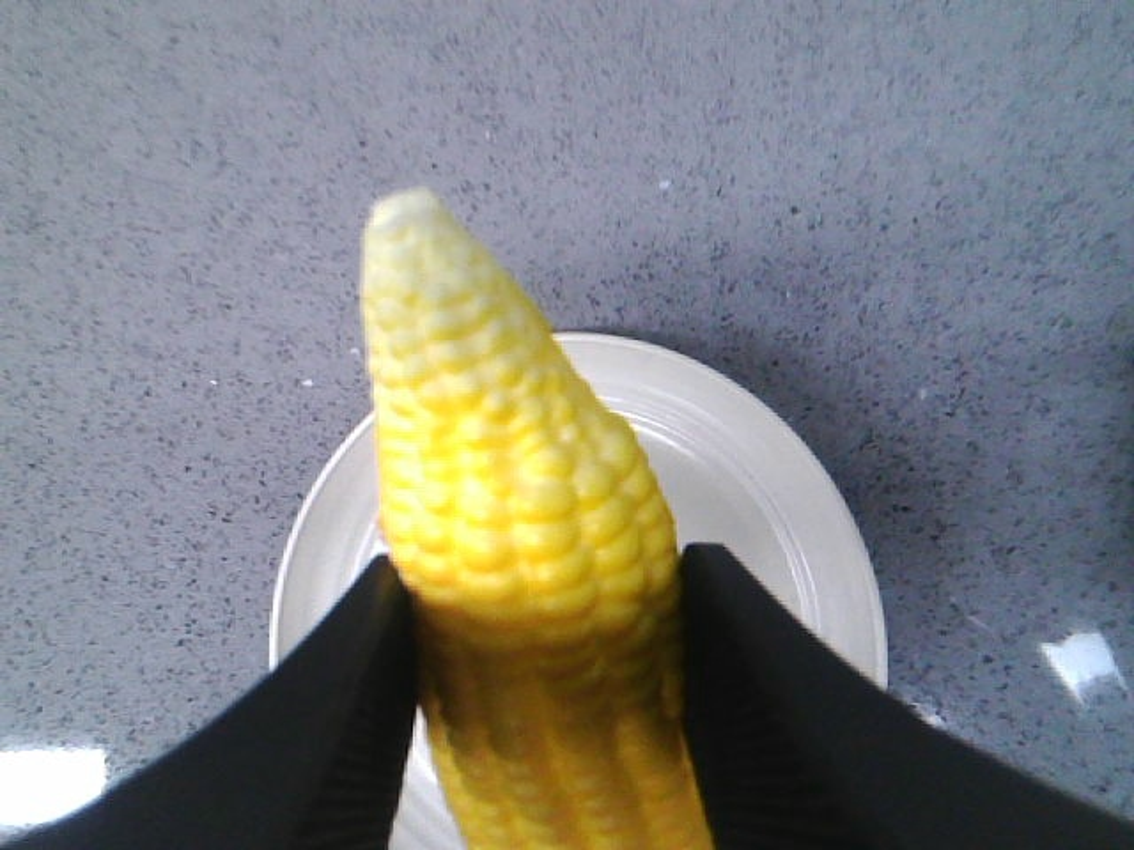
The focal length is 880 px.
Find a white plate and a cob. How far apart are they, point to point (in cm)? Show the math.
White plate: at (746, 487), depth ≈ 29.2 cm
Cob: at (525, 517), depth ≈ 9.9 cm
Difference across the image ≈ 7.1 cm
Depth difference = 29.2 - 9.9 = 19.3 cm
Straight-line distance = sqrt(difference across the image^2 + depth difference^2) = sqrt(7.1^2 + 19.3^2) = 20.6 cm
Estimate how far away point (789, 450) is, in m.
0.282
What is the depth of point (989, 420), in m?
0.297
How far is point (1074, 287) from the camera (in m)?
0.300
